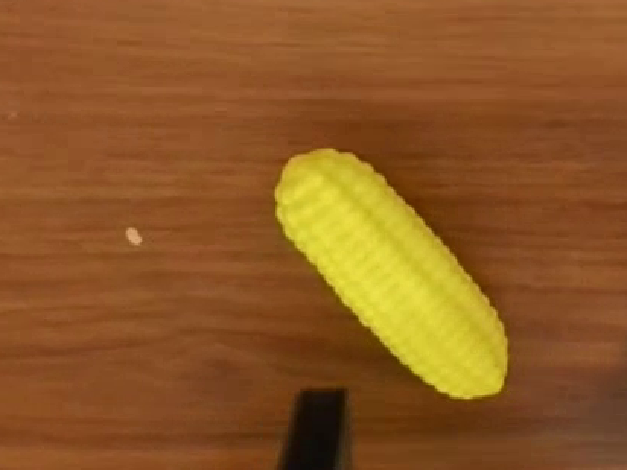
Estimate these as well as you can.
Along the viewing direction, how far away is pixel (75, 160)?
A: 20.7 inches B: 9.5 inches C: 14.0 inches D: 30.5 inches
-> C
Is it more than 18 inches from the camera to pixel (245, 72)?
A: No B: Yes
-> A
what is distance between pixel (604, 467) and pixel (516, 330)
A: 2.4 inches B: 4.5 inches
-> A
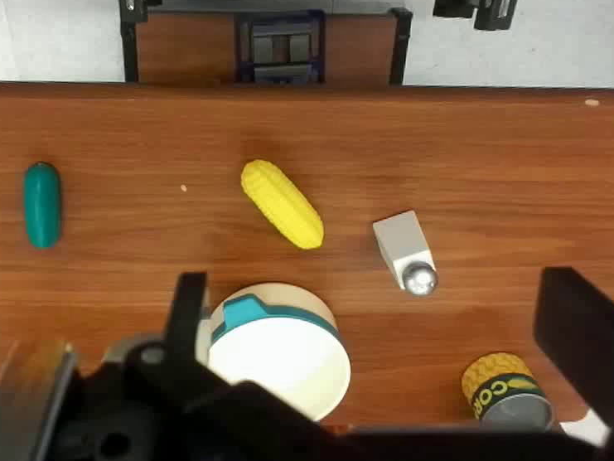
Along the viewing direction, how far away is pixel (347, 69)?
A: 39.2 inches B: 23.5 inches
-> A
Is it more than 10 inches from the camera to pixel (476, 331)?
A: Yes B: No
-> A
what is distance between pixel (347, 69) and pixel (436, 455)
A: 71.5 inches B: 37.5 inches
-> B
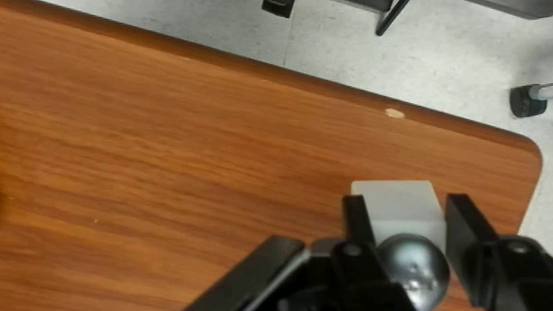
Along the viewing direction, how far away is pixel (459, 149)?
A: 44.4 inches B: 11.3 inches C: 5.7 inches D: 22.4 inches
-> B
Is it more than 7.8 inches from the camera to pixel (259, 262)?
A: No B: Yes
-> A
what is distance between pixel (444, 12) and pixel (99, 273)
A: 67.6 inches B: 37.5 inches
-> B
